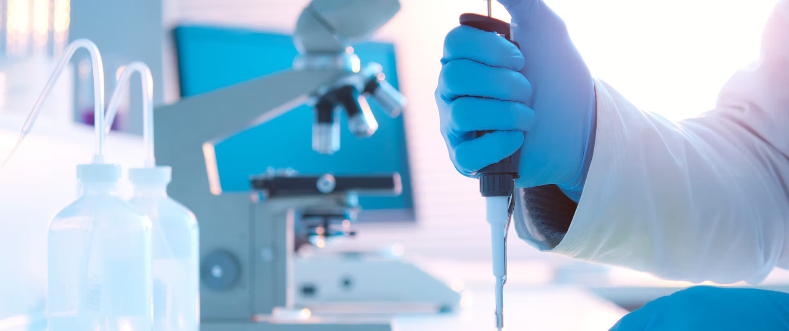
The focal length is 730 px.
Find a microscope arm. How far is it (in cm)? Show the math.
Location: (225, 121)
Opposite edges: (158, 162), (338, 69)
Apparent span = sqrt((338 - 158)**2 + (162 - 69)**2) = 203 px
True span ~ 19.3 cm
Depth = focal length * true span / apparent span = 730 * 19.3 / 203 = 69.4 cm
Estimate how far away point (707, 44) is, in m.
1.335
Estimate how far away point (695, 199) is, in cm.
53.2
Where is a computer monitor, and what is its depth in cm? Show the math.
Location: (293, 147)
Opposite edges: (174, 33), (411, 192)
Apparent span = sqrt((411 - 174)**2 + (192 - 33)**2) = 285 px
True span ~ 50.9 cm
Depth = focal length * true span / apparent span = 730 * 50.9 / 285 = 130.4 cm
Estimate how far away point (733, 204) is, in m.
0.539
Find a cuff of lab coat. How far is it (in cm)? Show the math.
Location: (592, 179)
Opposite edges: (572, 257), (607, 86)
Apparent span = sqrt((607 - 572)**2 + (257 - 86)**2) = 175 px
True span ~ 12.1 cm
Depth = focal length * true span / apparent span = 730 * 12.1 / 175 = 50.5 cm
